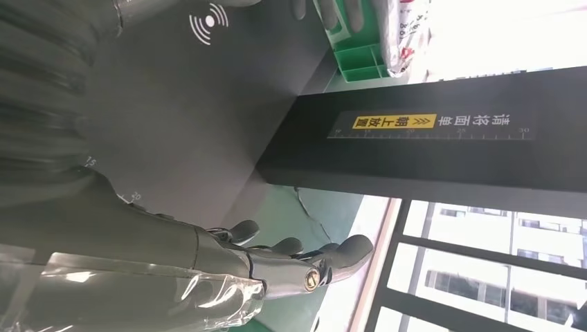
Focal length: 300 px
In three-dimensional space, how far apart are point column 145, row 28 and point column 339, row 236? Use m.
Just about 0.531 m.
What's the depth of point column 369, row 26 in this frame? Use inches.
The depth is 20.4 in.
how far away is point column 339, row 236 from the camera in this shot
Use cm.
I'd say 65.6 cm.
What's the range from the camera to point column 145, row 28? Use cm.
The depth is 26.7 cm.
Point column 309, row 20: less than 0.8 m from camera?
Yes.
